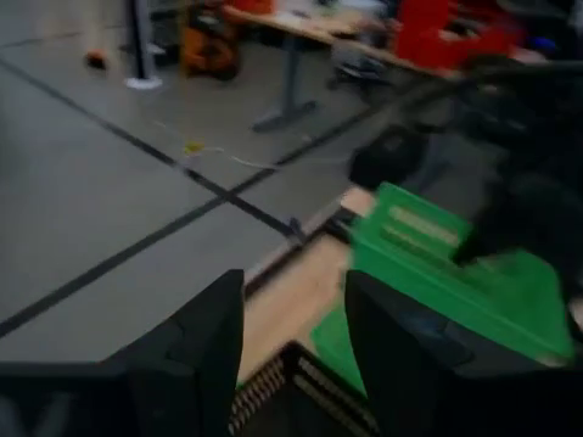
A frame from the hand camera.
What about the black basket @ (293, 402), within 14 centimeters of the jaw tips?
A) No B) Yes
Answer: A
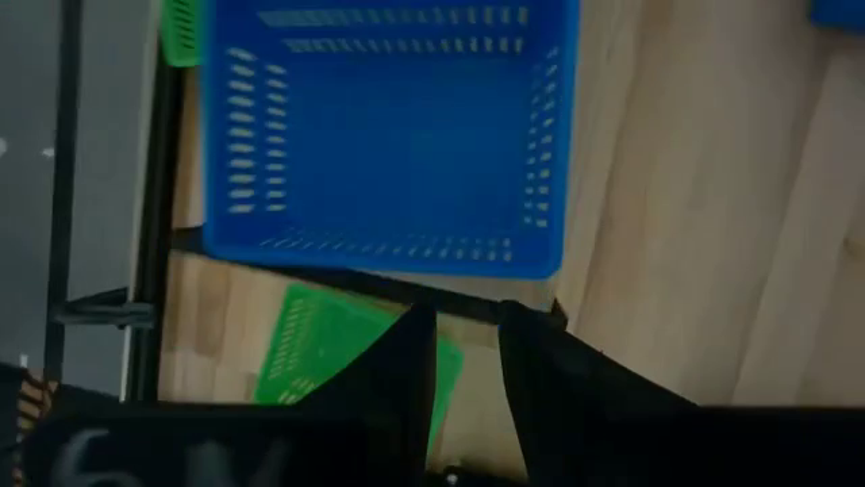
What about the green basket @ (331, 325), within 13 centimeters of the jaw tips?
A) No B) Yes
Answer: A
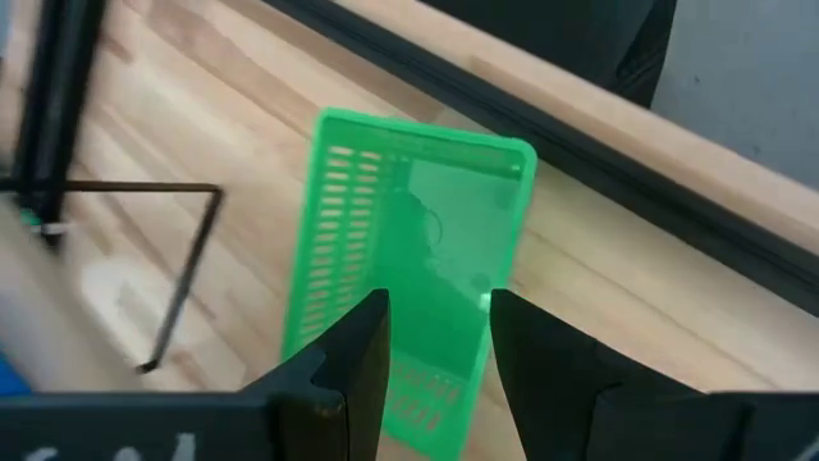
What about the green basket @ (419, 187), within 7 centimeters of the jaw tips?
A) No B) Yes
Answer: A
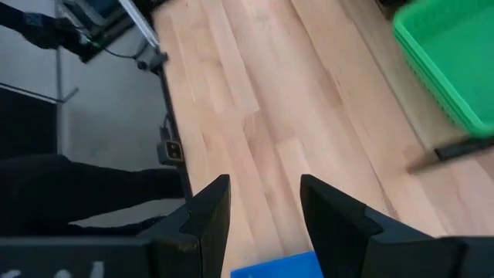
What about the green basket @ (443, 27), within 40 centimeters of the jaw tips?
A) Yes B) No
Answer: A
